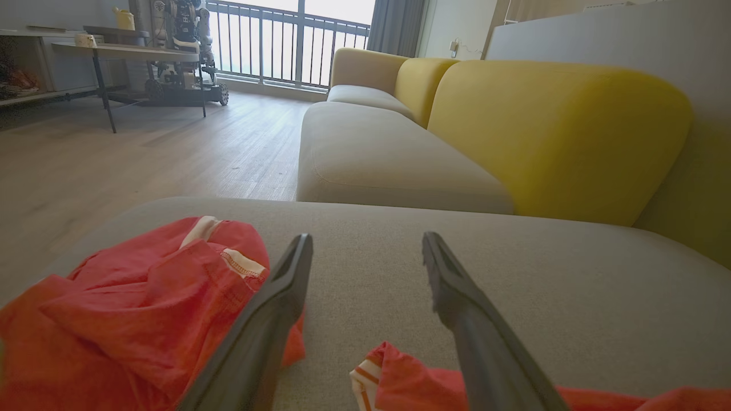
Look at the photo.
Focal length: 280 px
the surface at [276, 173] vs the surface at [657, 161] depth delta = 0.83 meters
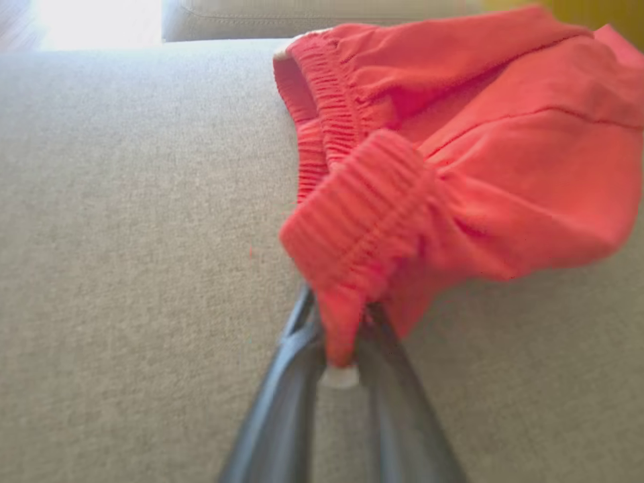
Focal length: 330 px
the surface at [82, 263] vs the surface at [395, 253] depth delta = 0.04 meters
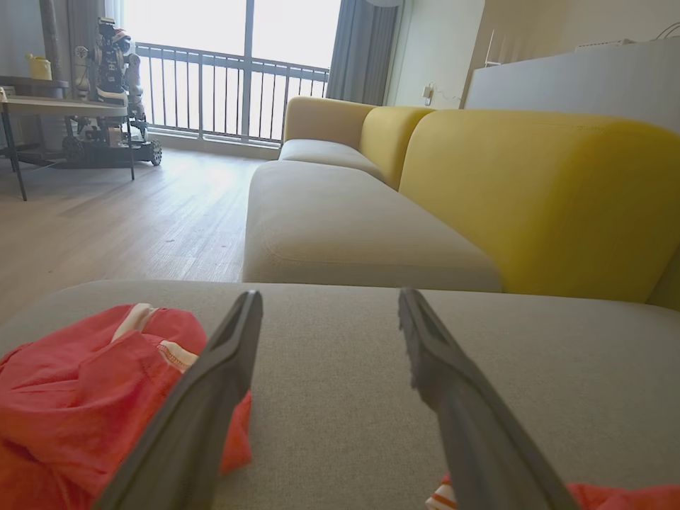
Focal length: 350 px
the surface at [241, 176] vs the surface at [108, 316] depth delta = 2.61 meters
